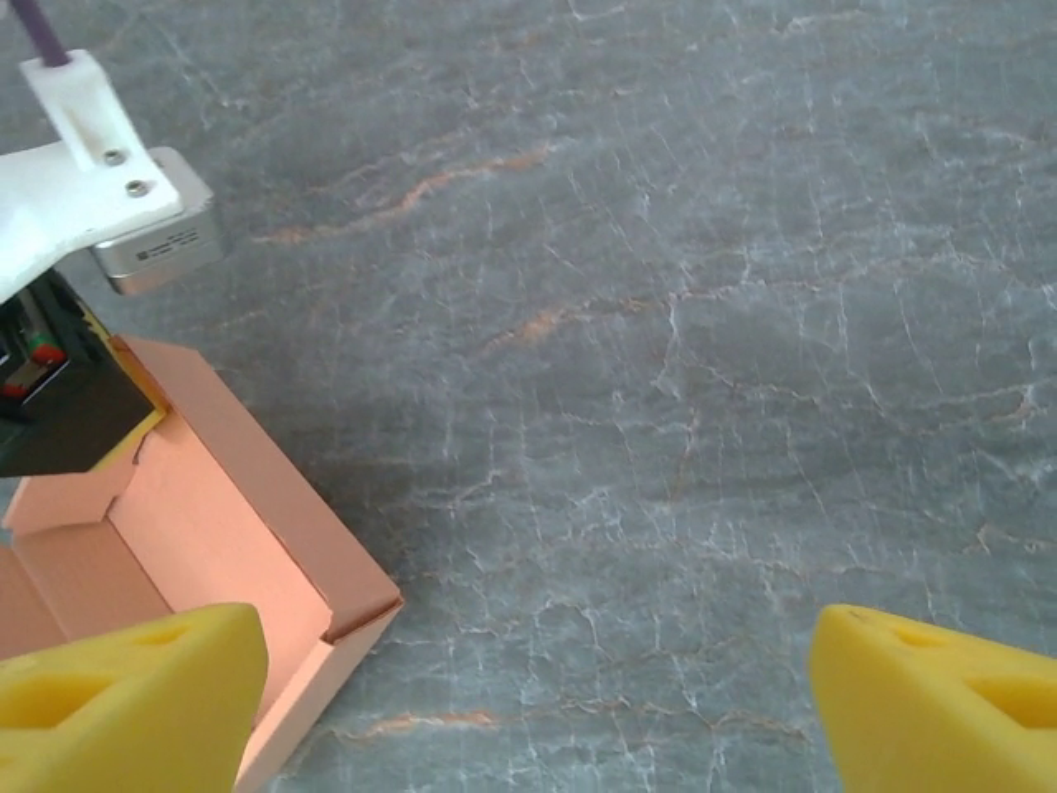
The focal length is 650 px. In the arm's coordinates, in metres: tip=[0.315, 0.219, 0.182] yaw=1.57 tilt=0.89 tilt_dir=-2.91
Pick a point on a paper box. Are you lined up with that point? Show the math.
Paper box: at (199, 529)
Going straight down, the gripper lands at: (657, 652)
Gap right in the image ≈ -0.186 m
Gap up in the image ≈ 0.049 m
Image right, in the arm's axes = (cos(yaw), sin(yaw)) = (cos(1.57), sin(1.57)) = (0.001, 1.000)
Image up, in the arm's axes = (-sin(yaw), cos(yaw)) = (-1.000, 0.001)
Move = gap right × image right + gap up × image up = -0.186 × (0.001, 1.000) + 0.049 × (-1.000, 0.001) = (-0.049, -0.186) m
New position = tip + move = (0.315, 0.219) + (-0.049, -0.186) = (0.266, 0.033) m
Distance to move = √((-0.049)² + (-0.186)²) = 0.192 m
Lined up (within 0.02 m)? 0.192 ≥ 0.02, so no
